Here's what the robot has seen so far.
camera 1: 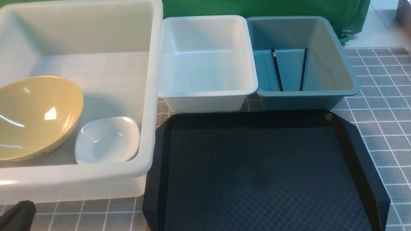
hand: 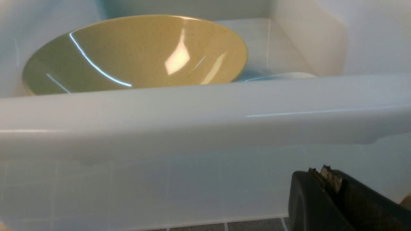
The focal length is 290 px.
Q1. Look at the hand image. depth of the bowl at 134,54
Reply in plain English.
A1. Around 38 cm.

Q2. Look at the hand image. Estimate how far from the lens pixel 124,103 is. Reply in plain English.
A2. Its depth is about 13 cm.

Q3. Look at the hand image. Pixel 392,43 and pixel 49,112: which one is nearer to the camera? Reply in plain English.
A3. Pixel 49,112, by the look of it.

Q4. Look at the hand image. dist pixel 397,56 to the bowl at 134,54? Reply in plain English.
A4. I'd say 30 cm.

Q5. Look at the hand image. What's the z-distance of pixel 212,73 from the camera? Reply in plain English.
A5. Depth: 35 cm.

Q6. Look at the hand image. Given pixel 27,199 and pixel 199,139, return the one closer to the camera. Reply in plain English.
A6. The closer one is pixel 199,139.

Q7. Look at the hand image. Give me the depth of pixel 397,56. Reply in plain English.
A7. That's 27 cm.

